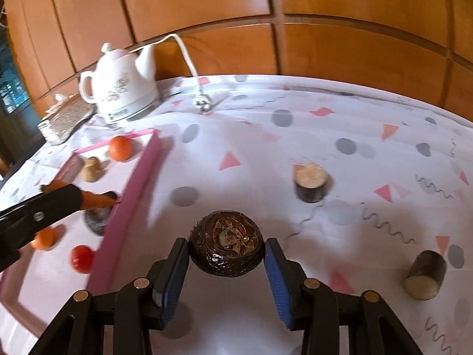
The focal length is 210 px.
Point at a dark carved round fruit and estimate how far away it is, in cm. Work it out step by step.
Location: (225, 243)
Edge pixels: (189, 243), (263, 243)
Span in the image = 263 − 189 = 74 px
Physical span ≈ 4.2 cm
Depth = focal length × physical span ÷ span in the image = 210 × 4.2 ÷ 74 = 11.9 cm
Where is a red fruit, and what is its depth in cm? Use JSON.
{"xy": [82, 255], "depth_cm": 15.6}
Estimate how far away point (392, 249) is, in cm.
13.8
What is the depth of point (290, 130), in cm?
27.7
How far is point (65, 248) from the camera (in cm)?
19.0
